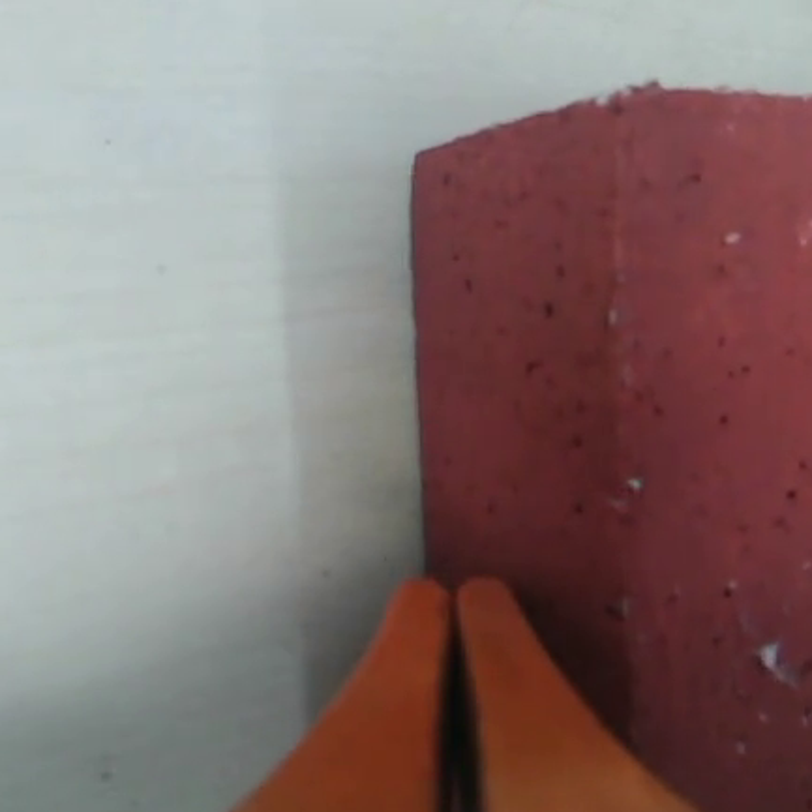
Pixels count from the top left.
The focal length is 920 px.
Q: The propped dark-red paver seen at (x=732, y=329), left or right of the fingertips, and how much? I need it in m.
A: Approximately 0.030 m right.
